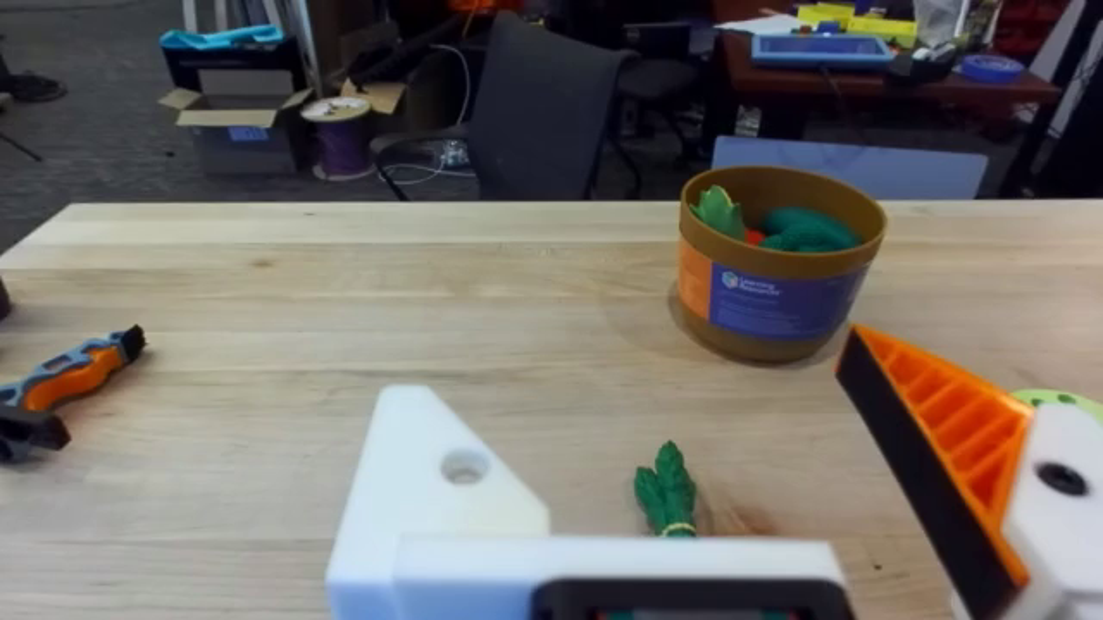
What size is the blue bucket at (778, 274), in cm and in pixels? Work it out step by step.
True size ≈ 12.0 cm
Opposite edges: (678, 257), (865, 272)
Size in pixels = √((865 - 678)² + (272 - 257)²) = 188 px
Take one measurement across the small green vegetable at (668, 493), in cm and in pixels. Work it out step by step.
True size ≈ 3.5 cm
Opposite edges: (640, 506), (696, 482)
Size in pixels = √((696 - 640)² + (506 - 482)²) = 61 px
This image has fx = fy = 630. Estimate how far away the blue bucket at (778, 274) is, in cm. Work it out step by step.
Distance from the camera = focal length × true size / size in pixels = 630 × 12.0 / 188 = 40.2 cm
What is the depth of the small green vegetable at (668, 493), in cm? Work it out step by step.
Distance from the camera = focal length × true size / size in pixels = 630 × 3.5 / 61 = 36.1 cm
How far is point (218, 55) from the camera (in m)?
2.897
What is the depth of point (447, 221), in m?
0.628
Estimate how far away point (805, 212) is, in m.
0.474
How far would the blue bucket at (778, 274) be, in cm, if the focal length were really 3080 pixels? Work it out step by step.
Distance from the camera = focal length × true size / size in pixels = 3080 × 12.0 / 188 = 196.6 cm
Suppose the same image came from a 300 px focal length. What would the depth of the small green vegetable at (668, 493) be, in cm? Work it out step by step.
Distance from the camera = focal length × true size / size in pixels = 300 × 3.5 / 61 = 17.2 cm
